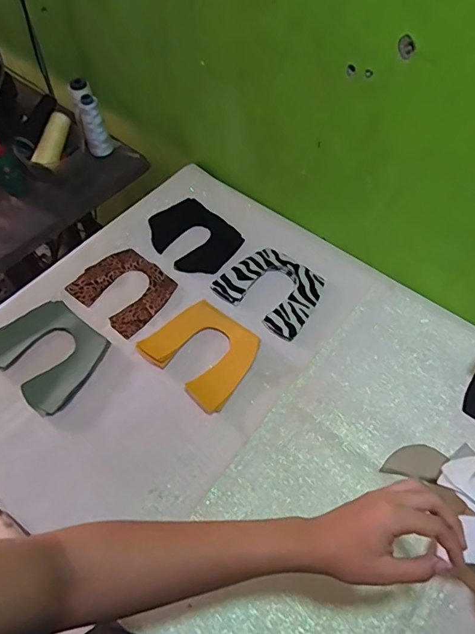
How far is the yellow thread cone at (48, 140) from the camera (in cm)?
86.5
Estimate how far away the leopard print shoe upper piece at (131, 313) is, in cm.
75.4
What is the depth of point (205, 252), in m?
0.81
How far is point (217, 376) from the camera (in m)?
0.68
